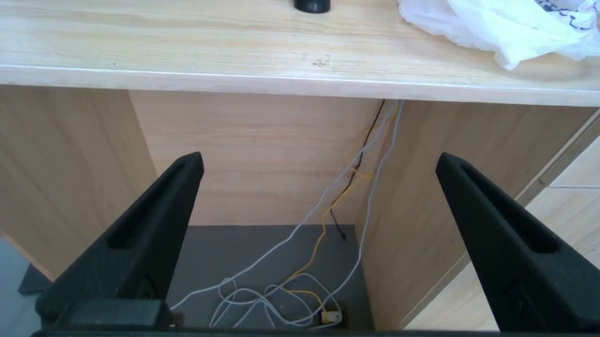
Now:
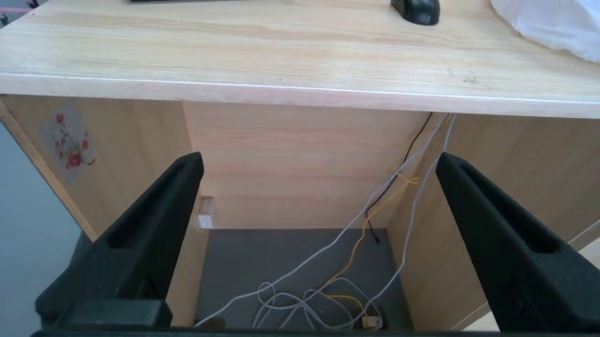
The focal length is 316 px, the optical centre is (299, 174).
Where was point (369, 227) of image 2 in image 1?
[334, 224]
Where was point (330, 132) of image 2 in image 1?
[281, 127]
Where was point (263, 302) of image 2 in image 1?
[223, 298]
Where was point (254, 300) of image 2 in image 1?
[214, 295]
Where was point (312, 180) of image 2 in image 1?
[271, 175]
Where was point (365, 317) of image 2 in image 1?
[324, 312]
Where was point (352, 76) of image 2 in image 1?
[195, 59]
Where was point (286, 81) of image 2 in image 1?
[119, 64]
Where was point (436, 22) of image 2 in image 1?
[326, 10]
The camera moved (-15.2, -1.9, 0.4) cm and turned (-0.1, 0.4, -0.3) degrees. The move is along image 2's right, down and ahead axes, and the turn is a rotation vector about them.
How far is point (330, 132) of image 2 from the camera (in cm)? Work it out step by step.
Match in image 1: (281, 127)
Lens distortion: small
With the camera's turn undone = (281, 127) rotated by (0.1, -0.4, 0.3) degrees = (279, 126)
Shift in x = 279 - 330 = -51 px
Pixels from centre = 279 - 299 = -20 px
Depth = (focal length * move right - pixels from centre * move ahead) / shift = (316 * (-15.2) - (-20) * 0.4) / (-51) = (-4803.2 - (-8)) / (-51) = -4795.2 / (-51) = 94.0 cm
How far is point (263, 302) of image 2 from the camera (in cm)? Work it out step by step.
Match in image 1: (223, 298)
Lens distortion: small
With the camera's turn undone = (223, 298) rotated by (0.1, -0.4, 0.3) degrees = (220, 297)
Shift in x = 220 - 263 = -43 px
Pixels from centre = 220 - 299 = -79 px
Depth = (focal length * move right - pixels from centre * move ahead) / shift = (316 * (-15.2) - (-79) * 0.4) / (-43) = (-4803.2 - (-31.6)) / (-43) = -4771.6 / (-43) = 111.0 cm
